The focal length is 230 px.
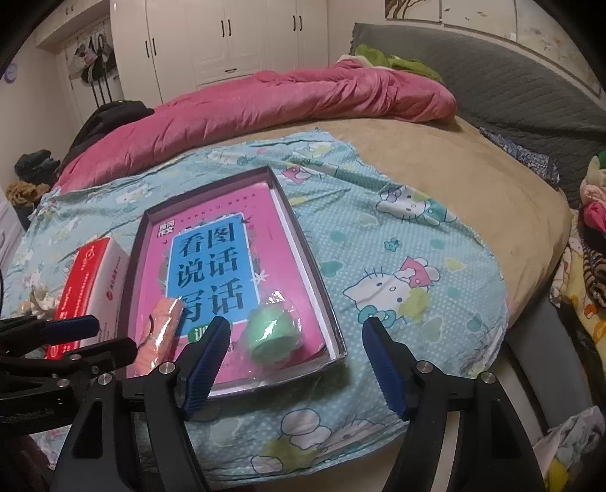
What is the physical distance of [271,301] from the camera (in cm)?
22.7

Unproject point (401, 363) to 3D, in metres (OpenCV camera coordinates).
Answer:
(0.039, 0.040, 0.077)

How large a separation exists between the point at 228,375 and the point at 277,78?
1605 millimetres

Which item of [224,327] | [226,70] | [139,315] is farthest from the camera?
[226,70]

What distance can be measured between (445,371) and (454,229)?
0.21 metres

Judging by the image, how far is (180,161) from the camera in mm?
468

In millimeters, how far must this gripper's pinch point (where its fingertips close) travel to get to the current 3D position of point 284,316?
47

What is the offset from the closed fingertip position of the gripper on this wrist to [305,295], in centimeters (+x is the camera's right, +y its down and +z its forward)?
(0.6, -0.2, 9.6)

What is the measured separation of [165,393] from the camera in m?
0.06

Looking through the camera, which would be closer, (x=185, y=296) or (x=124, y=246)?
(x=185, y=296)

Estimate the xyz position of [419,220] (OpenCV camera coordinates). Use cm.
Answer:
(17.8, -5.7, 30.9)

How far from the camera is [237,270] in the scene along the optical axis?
25.8 centimetres

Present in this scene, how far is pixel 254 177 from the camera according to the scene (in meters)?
0.35

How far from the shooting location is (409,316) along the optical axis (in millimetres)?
218

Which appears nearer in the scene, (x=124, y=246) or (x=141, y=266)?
(x=141, y=266)

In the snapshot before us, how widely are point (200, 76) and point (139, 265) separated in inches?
100.51

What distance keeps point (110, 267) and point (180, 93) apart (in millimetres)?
2578

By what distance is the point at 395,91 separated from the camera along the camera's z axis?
0.63 metres

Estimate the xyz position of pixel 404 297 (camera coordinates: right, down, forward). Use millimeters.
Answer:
(114, 41, 231)

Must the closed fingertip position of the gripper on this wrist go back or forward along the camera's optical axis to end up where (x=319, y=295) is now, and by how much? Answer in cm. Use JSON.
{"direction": "forward", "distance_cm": 8.1}

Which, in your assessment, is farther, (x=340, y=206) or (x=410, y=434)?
(x=340, y=206)

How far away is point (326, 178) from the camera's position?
38.7 centimetres

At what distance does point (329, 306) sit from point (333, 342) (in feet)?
0.10

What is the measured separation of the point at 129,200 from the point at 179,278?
1.019 ft

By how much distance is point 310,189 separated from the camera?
366mm

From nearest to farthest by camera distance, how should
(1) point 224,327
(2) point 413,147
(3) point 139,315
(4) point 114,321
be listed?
(1) point 224,327 < (4) point 114,321 < (3) point 139,315 < (2) point 413,147

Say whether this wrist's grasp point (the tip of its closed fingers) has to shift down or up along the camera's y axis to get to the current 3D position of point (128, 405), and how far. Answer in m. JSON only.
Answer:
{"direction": "down", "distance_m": 0.017}
